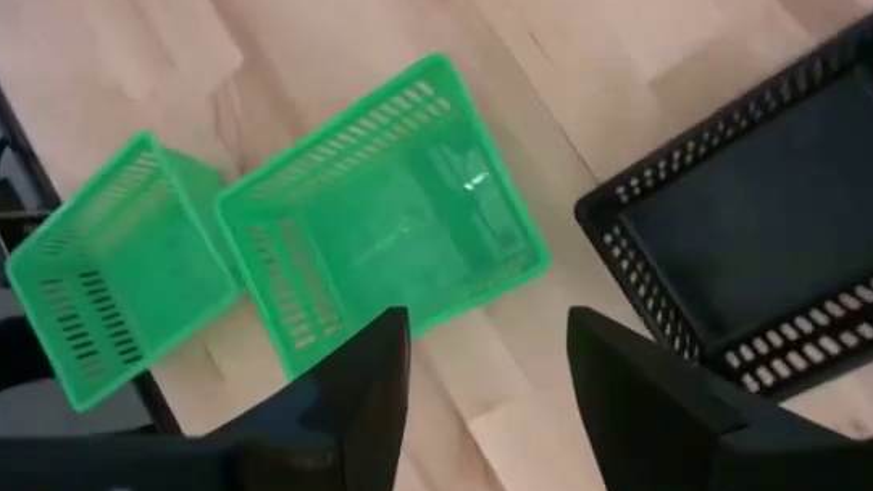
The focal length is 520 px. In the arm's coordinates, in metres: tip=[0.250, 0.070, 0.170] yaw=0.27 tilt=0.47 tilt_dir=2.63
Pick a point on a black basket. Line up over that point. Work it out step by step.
Black basket: pixel (778, 231)
Spot straight below the gripper: (578, 259)
Error right in the picture ≈ 0.094 m
Error up in the picture ≈ 0.017 m
Picture right, in the arm's axes = (cos(yaw), sin(yaw)) = (cos(0.27), sin(0.27)) = (0.964, 0.267)
Picture up, in the arm's axes = (-sin(yaw), cos(yaw)) = (-0.267, 0.964)
Move = error right × picture right + error up × picture up = 0.094 × (0.964, 0.267) + 0.017 × (-0.267, 0.964) = (0.086, 0.041) m
Target = tip + move = (0.250, 0.070) + (0.086, 0.041) = (0.336, 0.111) m
Length of the move = √(0.086² + 0.041²) = 0.095 m
Already lined up (within 0.02 m)? 0.095 ≥ 0.02, so no
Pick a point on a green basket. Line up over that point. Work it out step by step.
Green basket: pixel (376, 222)
Spot straight below the gripper: (578, 259)
Error right in the picture ≈ -0.118 m
Error up in the picture ≈ 0.019 m
Picture right, in the arm's axes = (cos(yaw), sin(yaw)) = (cos(0.27), sin(0.27)) = (0.964, 0.267)
Picture up, in the arm's axes = (-sin(yaw), cos(yaw)) = (-0.267, 0.964)
Move = error right × picture right + error up × picture up = -0.118 × (0.964, 0.267) + 0.019 × (-0.267, 0.964) = (-0.119, -0.013) m
Target = tip + move = (0.250, 0.070) + (-0.119, -0.013) = (0.131, 0.057) m
Length of the move = √((-0.119)² + (-0.013)²) = 0.120 m
Already lined up (within 0.02 m)? 0.120 ≥ 0.02, so no
